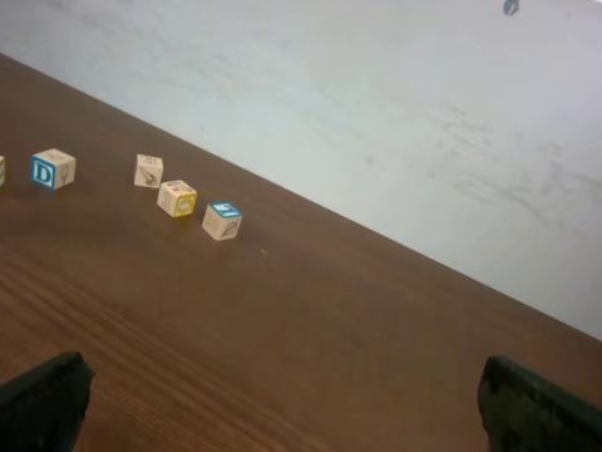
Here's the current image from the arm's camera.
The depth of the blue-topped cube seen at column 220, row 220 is 44.6 cm.
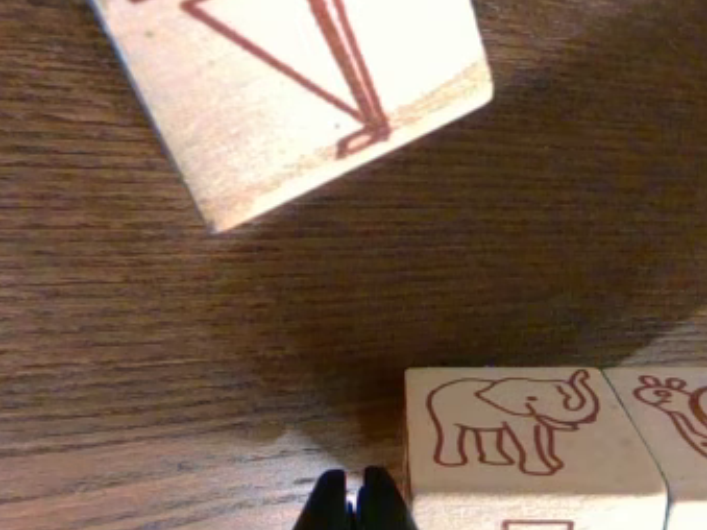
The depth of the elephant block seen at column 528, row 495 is 7.9 cm.
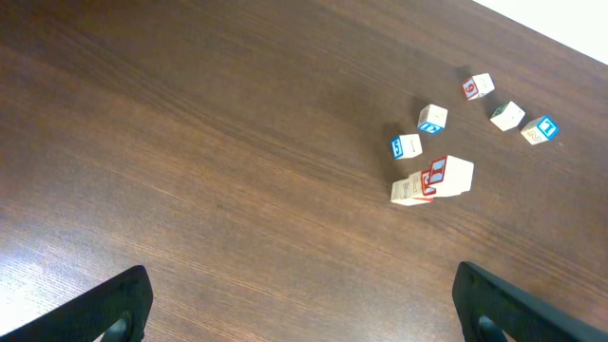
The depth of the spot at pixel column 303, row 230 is 42.7 cm.
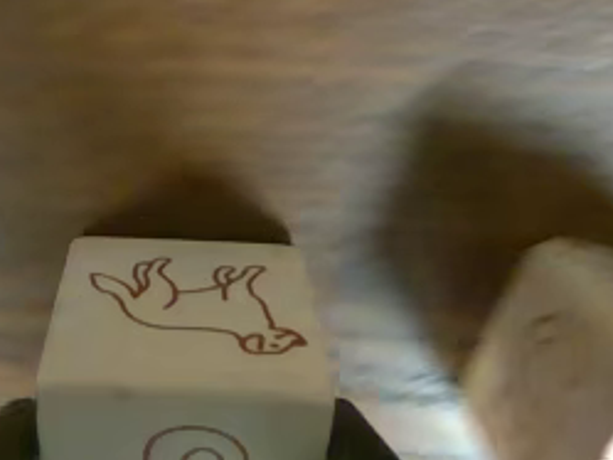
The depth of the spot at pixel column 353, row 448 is 8.3 cm.
